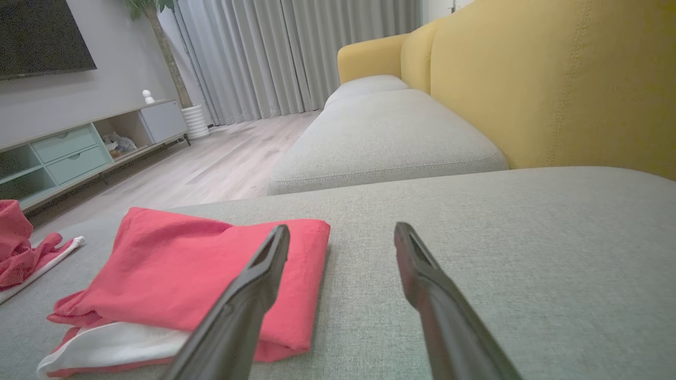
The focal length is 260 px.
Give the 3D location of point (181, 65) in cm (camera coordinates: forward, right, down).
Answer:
(318.6, -195.0, -182.2)

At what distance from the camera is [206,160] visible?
2.169 m

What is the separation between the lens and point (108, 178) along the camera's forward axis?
7.251ft

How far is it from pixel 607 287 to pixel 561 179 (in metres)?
0.200

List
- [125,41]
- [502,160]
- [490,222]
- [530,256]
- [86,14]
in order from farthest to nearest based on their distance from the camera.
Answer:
1. [125,41]
2. [86,14]
3. [502,160]
4. [490,222]
5. [530,256]

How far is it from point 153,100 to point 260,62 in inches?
53.35

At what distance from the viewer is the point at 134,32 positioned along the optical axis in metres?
2.558

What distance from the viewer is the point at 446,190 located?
1.123 feet

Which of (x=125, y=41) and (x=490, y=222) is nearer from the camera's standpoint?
(x=490, y=222)

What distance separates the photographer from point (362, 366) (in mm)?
165

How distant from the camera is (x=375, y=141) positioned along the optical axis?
632 millimetres

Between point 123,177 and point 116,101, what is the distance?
822mm

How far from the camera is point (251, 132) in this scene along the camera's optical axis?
2.883 m

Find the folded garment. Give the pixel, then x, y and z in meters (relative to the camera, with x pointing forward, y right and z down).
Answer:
(190,264), at (0.224, -0.128, 0.046)

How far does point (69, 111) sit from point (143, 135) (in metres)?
0.517

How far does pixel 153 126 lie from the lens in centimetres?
231.2

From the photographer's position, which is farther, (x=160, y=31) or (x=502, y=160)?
(x=160, y=31)

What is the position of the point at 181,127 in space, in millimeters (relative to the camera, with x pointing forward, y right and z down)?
(2625, -1598, -847)
